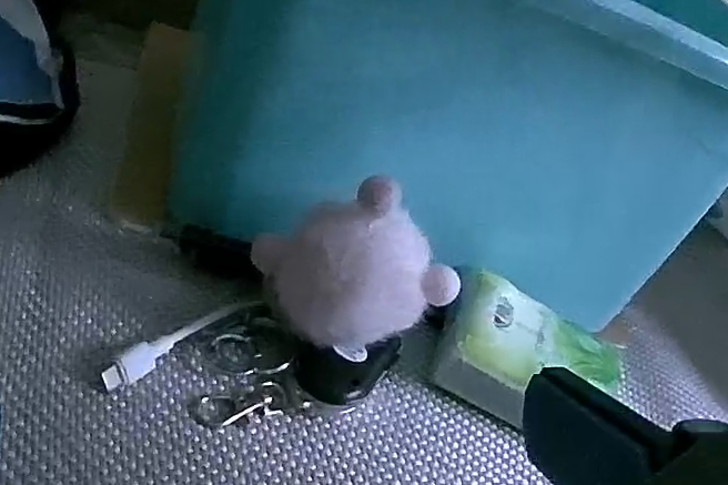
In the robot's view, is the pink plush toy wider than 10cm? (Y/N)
N
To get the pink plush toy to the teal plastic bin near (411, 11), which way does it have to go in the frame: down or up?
up
